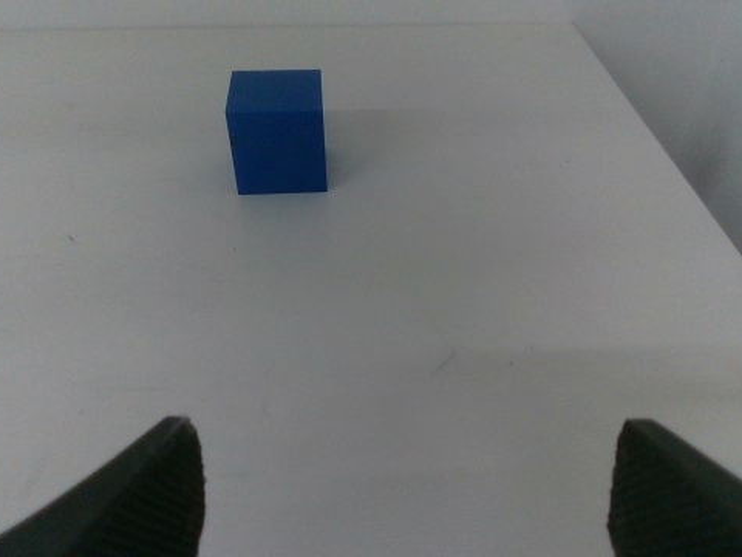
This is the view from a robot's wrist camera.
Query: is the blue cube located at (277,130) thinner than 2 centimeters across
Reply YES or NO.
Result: NO
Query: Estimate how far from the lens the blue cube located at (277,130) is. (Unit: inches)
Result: 14.5 inches
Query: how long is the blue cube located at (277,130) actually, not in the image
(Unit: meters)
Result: 0.071 meters
